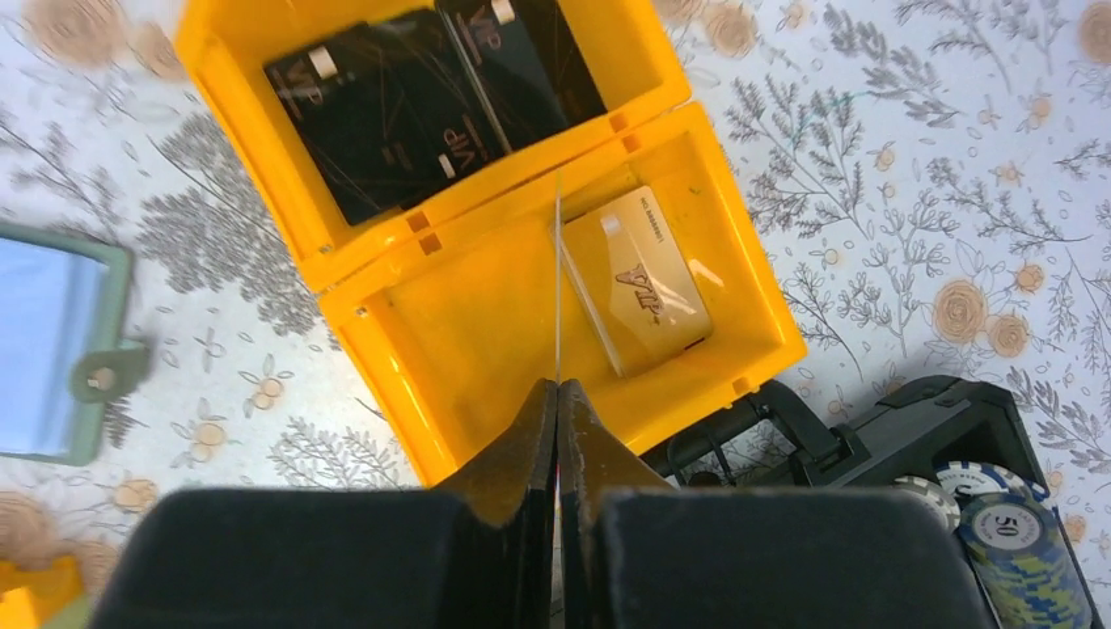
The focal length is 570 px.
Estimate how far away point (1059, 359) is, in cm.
36.6
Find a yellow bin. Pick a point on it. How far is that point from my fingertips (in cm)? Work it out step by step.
Where the fingertips would meet: pixel (557, 390), depth ≈ 14.9 cm
Yellow bin: pixel (476, 294), depth ≈ 29.3 cm
Ahead = object depth − fingertip depth = 29.3 − 14.9 = 14.4 cm
Right of the fingertips ≈ -4.3 cm
Down from the fingertips ≈ -3.2 cm
Total distance = √(ahead² + right² + down²) = √(14.4² + (-4.3)² + (-3.2)²) = 15.4 cm
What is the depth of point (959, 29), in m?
0.34
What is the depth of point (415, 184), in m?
0.28
